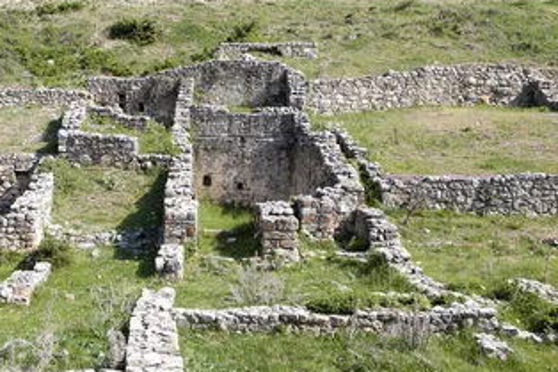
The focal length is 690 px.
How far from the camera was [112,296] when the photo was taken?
12692mm

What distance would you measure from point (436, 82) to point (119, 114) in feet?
47.4

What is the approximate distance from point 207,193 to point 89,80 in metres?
9.30

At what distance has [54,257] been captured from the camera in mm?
15438

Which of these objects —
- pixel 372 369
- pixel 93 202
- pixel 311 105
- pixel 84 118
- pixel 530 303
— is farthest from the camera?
pixel 311 105

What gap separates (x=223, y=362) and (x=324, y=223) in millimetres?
7457

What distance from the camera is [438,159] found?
77.7 ft

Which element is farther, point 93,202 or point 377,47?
point 377,47

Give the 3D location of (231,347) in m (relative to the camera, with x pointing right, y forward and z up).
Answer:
(-0.77, 11.04, -2.59)

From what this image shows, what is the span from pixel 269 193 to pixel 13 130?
10.3 m

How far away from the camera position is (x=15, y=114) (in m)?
27.8

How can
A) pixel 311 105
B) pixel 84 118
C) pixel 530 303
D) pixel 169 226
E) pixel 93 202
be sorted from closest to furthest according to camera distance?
1. pixel 530 303
2. pixel 169 226
3. pixel 93 202
4. pixel 84 118
5. pixel 311 105

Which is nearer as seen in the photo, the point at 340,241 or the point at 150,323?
the point at 150,323

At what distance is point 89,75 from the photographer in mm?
33291

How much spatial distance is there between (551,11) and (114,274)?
34255mm

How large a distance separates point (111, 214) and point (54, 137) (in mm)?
6847

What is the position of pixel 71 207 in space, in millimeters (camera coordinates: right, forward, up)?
(-6049, 19541, -625)

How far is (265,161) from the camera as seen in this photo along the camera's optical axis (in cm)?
2491

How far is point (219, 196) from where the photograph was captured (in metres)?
24.8

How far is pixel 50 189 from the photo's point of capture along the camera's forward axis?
19099 mm

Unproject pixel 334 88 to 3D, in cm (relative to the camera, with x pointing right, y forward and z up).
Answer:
(237, 2984, 423)

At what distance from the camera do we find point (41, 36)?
122ft
